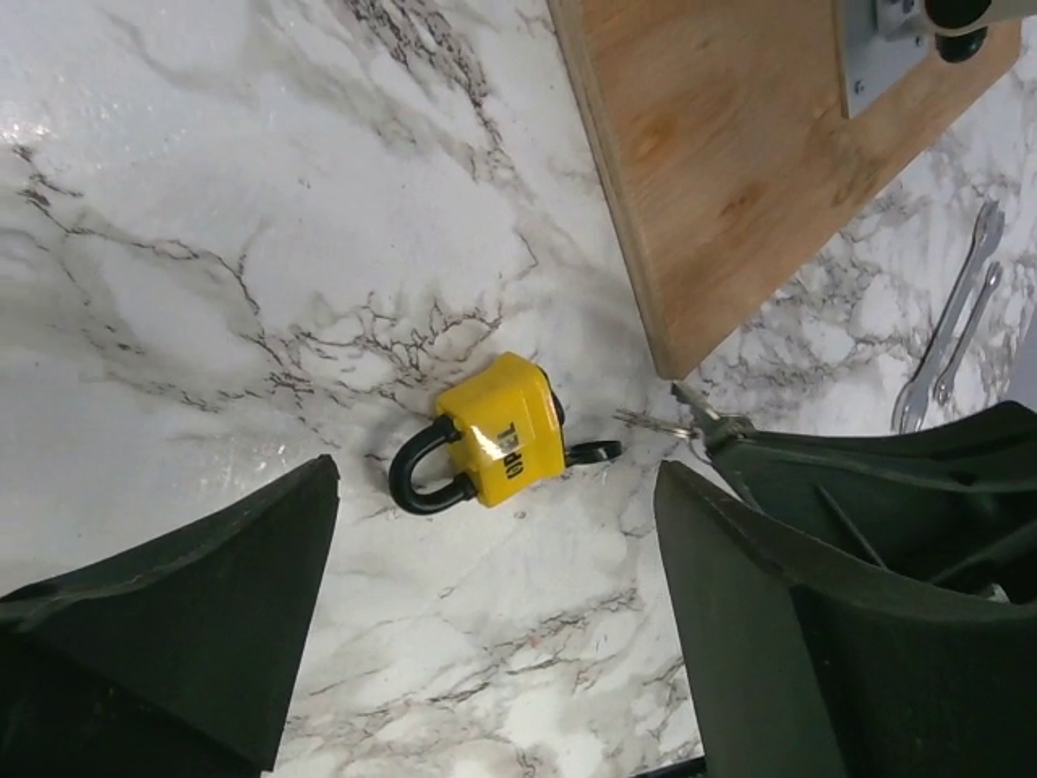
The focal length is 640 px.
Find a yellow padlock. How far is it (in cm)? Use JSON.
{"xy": [498, 422], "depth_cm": 21.8}
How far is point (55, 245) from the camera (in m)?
0.154
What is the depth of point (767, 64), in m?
0.291
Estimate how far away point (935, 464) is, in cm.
22.0
